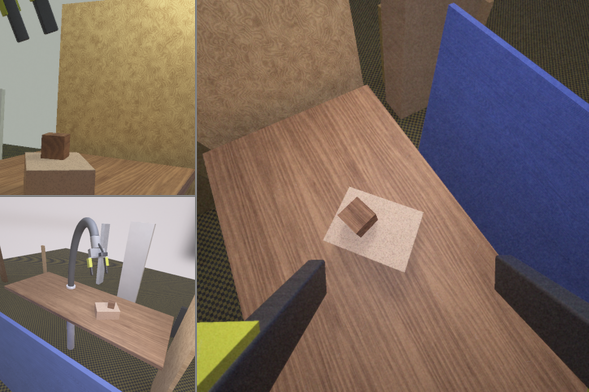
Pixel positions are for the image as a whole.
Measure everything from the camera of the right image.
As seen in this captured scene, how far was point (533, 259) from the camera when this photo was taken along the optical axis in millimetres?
749

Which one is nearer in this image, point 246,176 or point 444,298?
point 444,298

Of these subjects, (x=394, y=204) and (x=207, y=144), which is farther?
(x=207, y=144)

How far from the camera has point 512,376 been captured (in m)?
0.323

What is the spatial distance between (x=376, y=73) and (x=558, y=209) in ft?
6.482

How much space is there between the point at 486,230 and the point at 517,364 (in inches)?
27.40

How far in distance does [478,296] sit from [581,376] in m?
0.362

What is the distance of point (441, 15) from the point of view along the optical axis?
104.4 centimetres

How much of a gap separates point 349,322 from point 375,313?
55mm

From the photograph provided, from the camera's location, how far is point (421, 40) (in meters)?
1.109

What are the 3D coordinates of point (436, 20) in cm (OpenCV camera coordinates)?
(26.1, -104.4, 105.5)

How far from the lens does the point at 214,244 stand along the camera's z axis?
1.246m

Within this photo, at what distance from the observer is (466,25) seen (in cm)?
51.4

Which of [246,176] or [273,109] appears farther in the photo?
[273,109]

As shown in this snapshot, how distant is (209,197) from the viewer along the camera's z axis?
1.236 m

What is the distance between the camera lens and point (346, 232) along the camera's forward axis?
34.6 cm

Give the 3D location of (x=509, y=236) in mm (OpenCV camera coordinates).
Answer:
(534, 185, 816)
